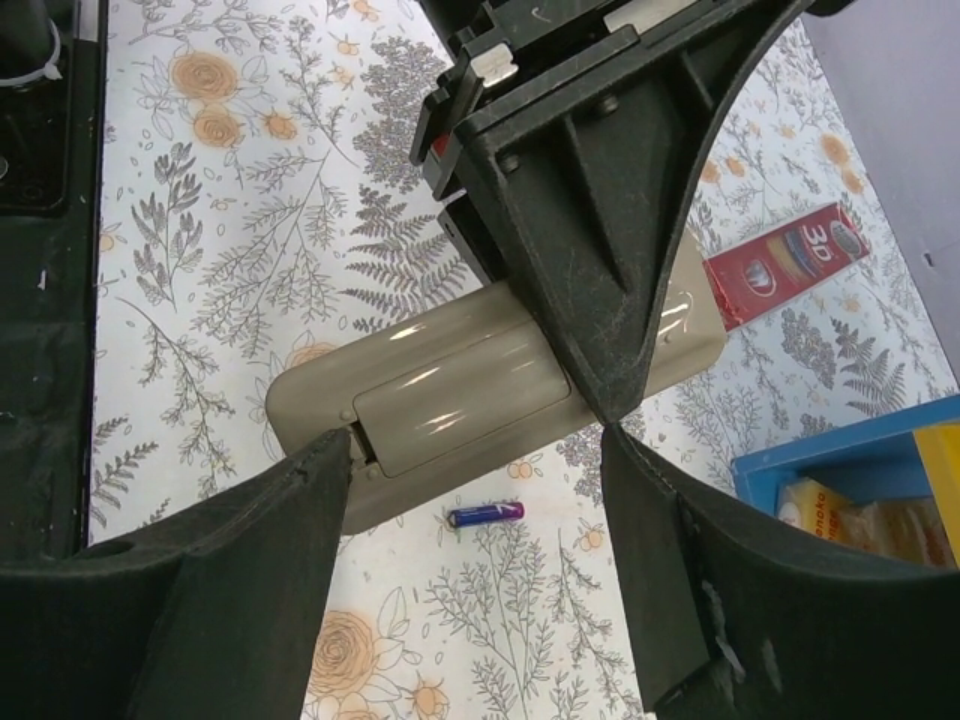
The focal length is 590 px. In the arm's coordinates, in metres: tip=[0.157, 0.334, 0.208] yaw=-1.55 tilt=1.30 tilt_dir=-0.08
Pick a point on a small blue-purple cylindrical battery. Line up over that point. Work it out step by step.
Small blue-purple cylindrical battery: pixel (504, 510)
Where the gripper would land: (465, 449)
Gap right in the picture ≈ 0.085 m
Gap up in the picture ≈ 0.018 m (measured parallel to the ground, though from here the point appears below the landing spot)
Picture right, in the arm's axes = (cos(yaw), sin(yaw)) = (cos(-1.55), sin(-1.55)) = (0.021, -1.000)
Picture up, in the arm's axes = (-sin(yaw), cos(yaw)) = (1.000, 0.021)
Move = gap right · picture right + gap up · picture up = 0.085 · (0.021, -1.000) + 0.018 · (1.000, 0.021) = (0.020, -0.085) m
New position = tip + move = (0.157, 0.334) + (0.020, -0.085) = (0.177, 0.249) m
Distance to move = √(0.020² + (-0.085)²) = 0.087 m
Lined up before the move (within 0.02 m)? 0.087 ≥ 0.02, so no
